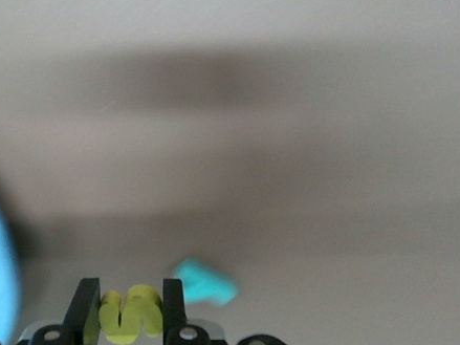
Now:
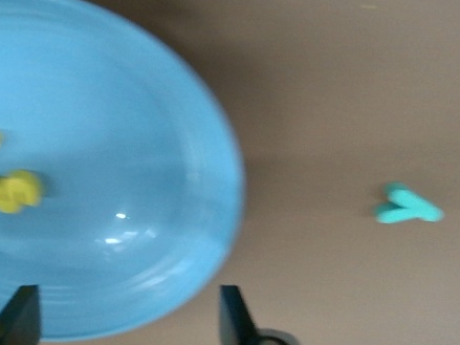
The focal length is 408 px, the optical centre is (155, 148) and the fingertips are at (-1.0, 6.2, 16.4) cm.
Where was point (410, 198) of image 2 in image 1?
[203, 274]
